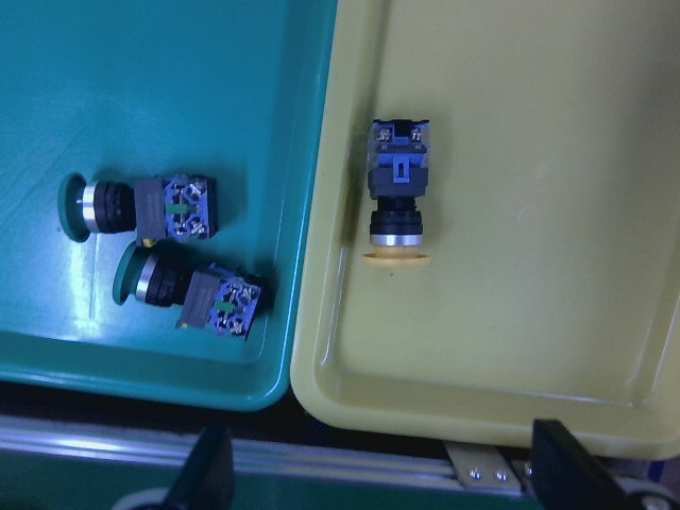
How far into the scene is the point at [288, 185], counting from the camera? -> 28.6cm
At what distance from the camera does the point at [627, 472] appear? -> 30.5cm
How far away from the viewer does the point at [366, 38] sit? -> 25.6cm
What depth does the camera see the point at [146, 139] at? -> 28.0cm
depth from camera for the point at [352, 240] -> 29.5cm
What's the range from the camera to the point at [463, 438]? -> 29.3cm
